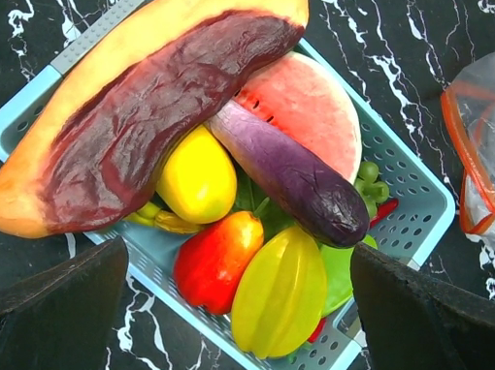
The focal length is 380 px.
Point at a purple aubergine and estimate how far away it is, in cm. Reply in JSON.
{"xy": [323, 201], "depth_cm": 22.8}
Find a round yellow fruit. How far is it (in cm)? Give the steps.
Pixel: (196, 184)
Edges: (170, 207), (228, 155)
Size in the image = sqrt((228 - 170)^2 + (207 - 155)^2) = 78 px
Actual size ≈ 5.4 cm
Depth = focal length * actual size / size in the image = 380 * 5.4 / 78 = 26.3 cm
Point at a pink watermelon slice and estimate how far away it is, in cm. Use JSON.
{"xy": [293, 94], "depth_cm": 27.9}
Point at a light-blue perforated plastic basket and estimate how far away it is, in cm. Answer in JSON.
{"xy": [412, 231], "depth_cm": 32.2}
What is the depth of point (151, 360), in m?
0.329
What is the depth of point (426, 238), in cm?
30.2
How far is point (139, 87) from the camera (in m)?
0.241
